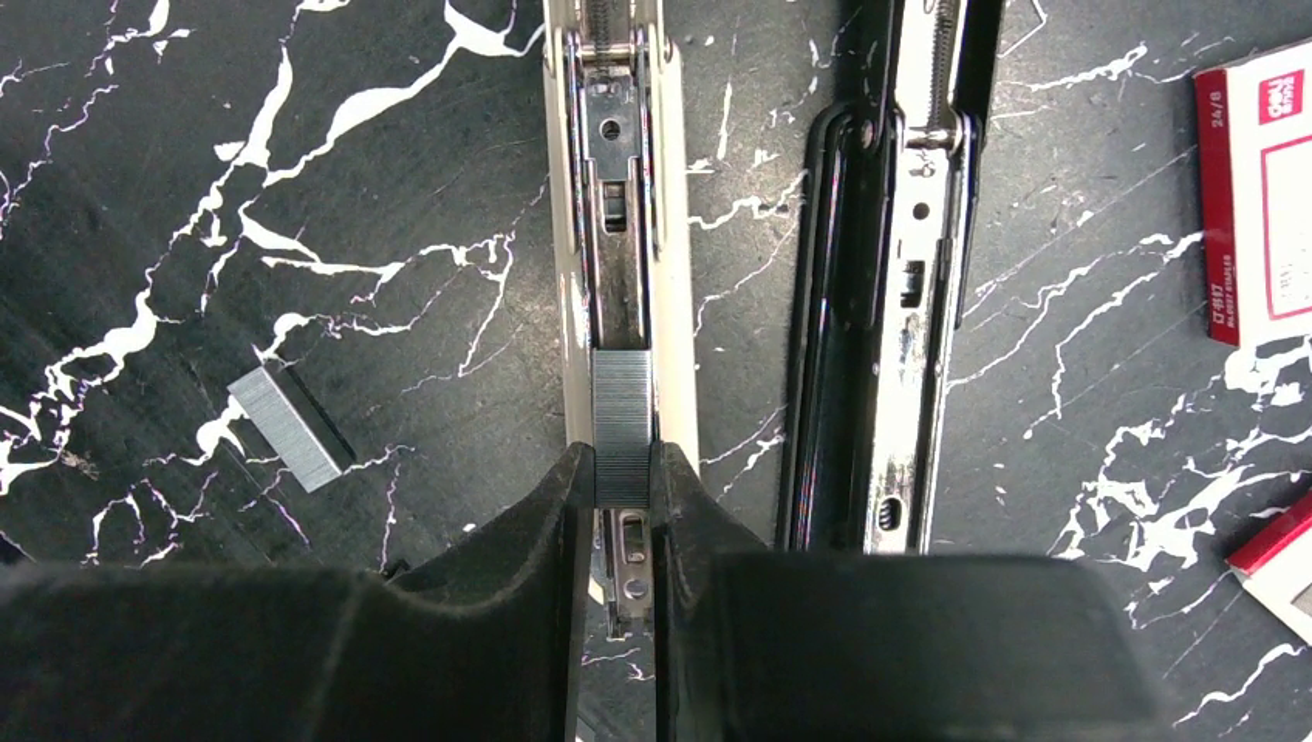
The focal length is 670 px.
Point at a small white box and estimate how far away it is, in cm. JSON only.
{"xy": [1255, 116], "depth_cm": 15.1}
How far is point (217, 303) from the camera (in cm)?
17.7
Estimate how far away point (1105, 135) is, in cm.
16.3
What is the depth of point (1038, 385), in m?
0.181
